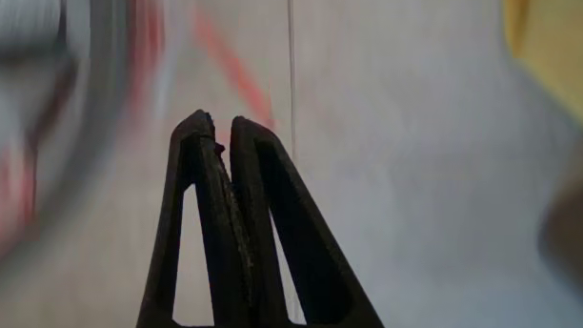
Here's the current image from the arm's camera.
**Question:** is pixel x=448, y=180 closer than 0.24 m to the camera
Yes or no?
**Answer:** No

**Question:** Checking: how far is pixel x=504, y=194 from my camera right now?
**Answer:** 0.566 m

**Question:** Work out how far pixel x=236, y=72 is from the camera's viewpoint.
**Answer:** 0.486 m

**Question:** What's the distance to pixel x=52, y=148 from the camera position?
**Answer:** 0.213 m

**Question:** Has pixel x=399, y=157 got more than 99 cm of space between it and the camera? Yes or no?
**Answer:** No

